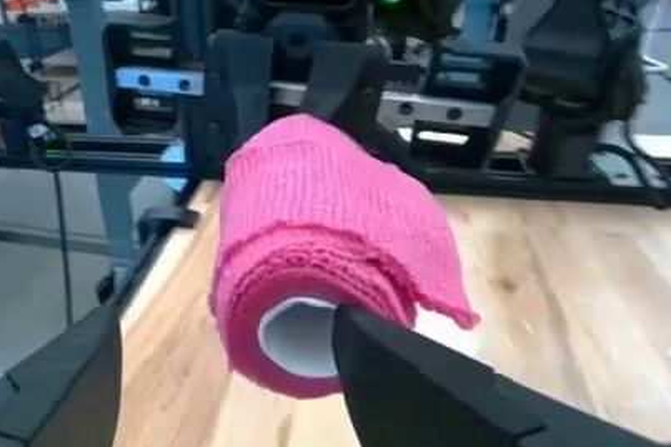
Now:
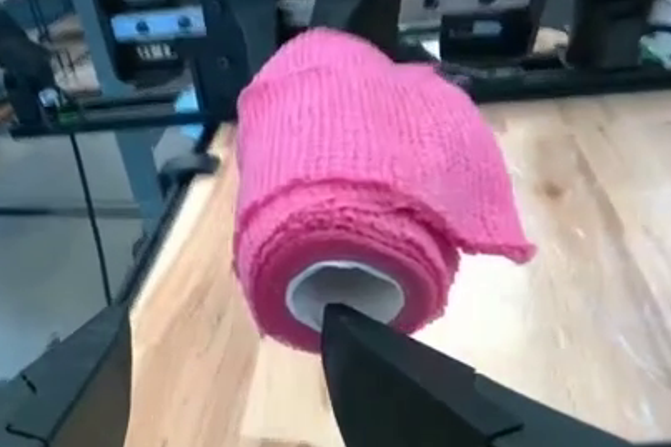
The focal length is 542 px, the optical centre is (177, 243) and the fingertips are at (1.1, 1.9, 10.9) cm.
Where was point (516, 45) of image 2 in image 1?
[476, 156]
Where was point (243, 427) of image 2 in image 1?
out of view
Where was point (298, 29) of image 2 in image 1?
[288, 109]
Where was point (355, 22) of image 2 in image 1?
[339, 114]
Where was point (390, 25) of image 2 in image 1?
[369, 121]
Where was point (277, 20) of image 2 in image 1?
[269, 99]
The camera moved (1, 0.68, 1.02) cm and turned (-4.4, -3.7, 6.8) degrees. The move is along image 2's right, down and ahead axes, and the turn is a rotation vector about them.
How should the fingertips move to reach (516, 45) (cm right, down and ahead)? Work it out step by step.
Match in image 1: (476, 156)
Lens distortion: small
With the camera's turn undone = (476, 156) rotated by (4.4, 3.7, -6.8) degrees = (514, 69)
Shift in y = 69 - 45 = 24 px
Pixels from centre = 69 - 243 = -174 px
Depth = (focal length * move down - pixels from centre * move ahead) / shift = (542 * 0.68 - (-174) * 1.02) / 24 = (368.56 - (-177.48)) / 24 = 546.04 / 24 = 22.8 cm
Right of the camera ~ 14.5 cm
Down from the camera ~ -8.4 cm
Offset = (right, down, depth) - fingertips = (14.5, -8.4, 22.8) - (1.1, 1.9, 10.9) = (13.4, -10.3, 11.9) cm
Between the fingers? no
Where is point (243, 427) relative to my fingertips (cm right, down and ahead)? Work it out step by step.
Match in image 1: out of view, so can't triangulate
Depth ~ 29.4 cm
Right of the camera = (x - centre x) * depth / focal length = (243 - 177) * 29.4 / 542 = 3.6 cm
Down from the camera = (y - centre y) * depth / focal length = (427 - 243) * 29.4 / 542 = 10.0 cm
Offset = (right, down, depth) - fingertips = (3.6, 10.0, 29.4) - (1.1, 1.9, 10.9) = (2.5, 8.1, 18.5) cm
Between the fingers? no
